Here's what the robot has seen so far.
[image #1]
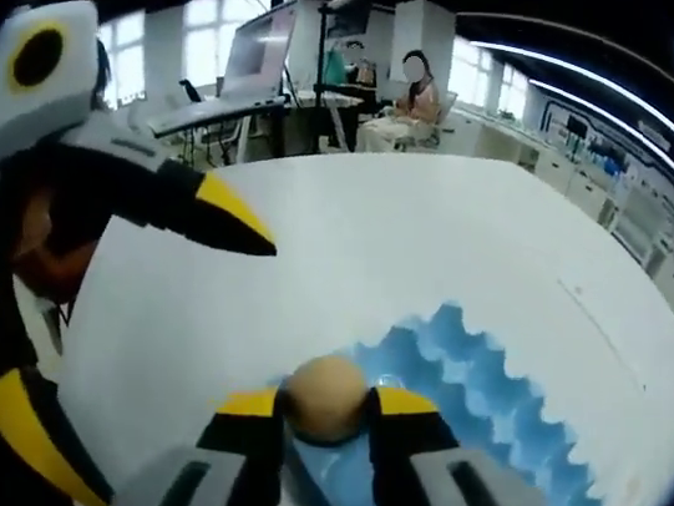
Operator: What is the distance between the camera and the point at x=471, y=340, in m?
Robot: 0.163 metres
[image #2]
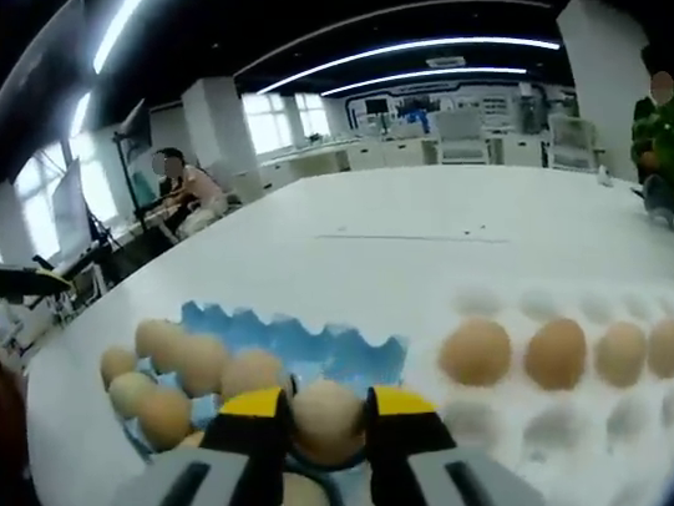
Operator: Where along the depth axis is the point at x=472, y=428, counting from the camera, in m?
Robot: 0.089 metres
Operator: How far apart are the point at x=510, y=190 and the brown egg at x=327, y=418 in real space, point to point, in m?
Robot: 0.585 metres
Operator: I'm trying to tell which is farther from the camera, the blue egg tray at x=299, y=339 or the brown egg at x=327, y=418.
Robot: The blue egg tray
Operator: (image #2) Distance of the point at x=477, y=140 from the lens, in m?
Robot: 1.891 metres
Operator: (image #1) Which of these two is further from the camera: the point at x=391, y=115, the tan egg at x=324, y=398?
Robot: The point at x=391, y=115
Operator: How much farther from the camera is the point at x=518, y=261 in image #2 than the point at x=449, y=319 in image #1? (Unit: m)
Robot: 0.071 metres
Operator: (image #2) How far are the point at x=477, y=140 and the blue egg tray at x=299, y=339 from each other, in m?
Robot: 2.367 metres
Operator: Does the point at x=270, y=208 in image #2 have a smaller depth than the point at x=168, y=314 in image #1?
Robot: No
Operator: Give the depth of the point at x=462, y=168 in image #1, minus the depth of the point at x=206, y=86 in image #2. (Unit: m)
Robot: -2.628 metres
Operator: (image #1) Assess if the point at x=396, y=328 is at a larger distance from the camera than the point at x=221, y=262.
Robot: No
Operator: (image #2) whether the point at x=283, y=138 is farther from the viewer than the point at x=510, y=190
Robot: Yes
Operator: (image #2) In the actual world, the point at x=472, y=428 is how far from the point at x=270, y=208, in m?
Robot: 0.696 metres
